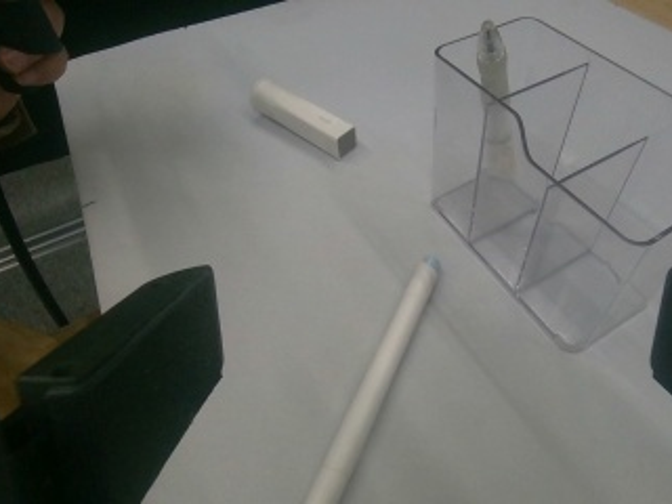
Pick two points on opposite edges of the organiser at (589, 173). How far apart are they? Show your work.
Actual span ≈ 11.1 cm
Opposite edges: (479, 255), (626, 71)
Span in pixels = √((626 - 479)² + (255 - 71)²) = 236 px
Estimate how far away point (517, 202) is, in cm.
20.3
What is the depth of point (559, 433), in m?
0.201
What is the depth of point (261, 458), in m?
0.200
